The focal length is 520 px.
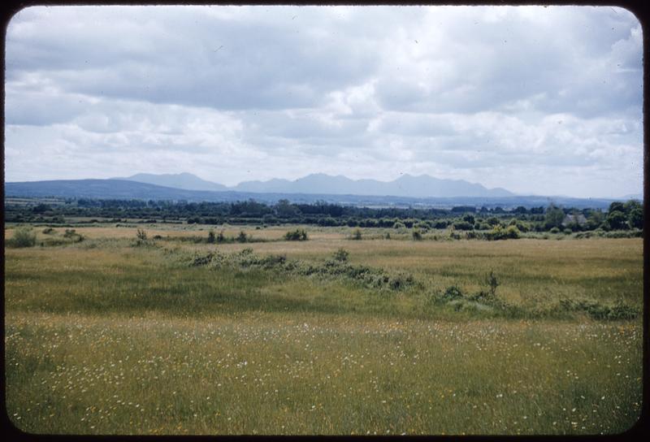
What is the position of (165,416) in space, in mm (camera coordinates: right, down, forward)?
(-1901, 2327, 6246)

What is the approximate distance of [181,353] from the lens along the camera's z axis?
8680 millimetres

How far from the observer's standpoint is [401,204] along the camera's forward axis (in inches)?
2251

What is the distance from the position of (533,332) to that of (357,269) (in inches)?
625

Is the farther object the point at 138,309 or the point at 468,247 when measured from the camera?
the point at 468,247

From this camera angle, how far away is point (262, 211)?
186ft

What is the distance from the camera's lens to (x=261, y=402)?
21.7 ft

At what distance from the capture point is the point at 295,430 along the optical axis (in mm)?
5859

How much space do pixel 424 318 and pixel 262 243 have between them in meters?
25.9

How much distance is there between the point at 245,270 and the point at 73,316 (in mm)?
12911

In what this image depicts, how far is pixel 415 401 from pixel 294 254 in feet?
83.3

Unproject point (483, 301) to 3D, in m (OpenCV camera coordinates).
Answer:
(5.48, 2.78, 18.19)

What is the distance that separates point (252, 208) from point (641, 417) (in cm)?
5463

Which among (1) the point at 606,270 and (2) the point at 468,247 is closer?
(1) the point at 606,270

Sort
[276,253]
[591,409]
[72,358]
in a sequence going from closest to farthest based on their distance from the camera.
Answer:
[591,409], [72,358], [276,253]

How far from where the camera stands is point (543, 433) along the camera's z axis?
18.3ft

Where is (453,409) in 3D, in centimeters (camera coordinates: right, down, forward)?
(154, 227, 629)

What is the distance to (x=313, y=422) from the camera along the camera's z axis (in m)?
6.05

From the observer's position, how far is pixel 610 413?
18.6 feet

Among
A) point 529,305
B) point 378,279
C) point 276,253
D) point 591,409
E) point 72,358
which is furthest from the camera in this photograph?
point 276,253

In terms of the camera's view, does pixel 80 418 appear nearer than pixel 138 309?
Yes

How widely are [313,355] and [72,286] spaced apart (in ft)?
54.0

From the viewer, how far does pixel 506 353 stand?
848 cm
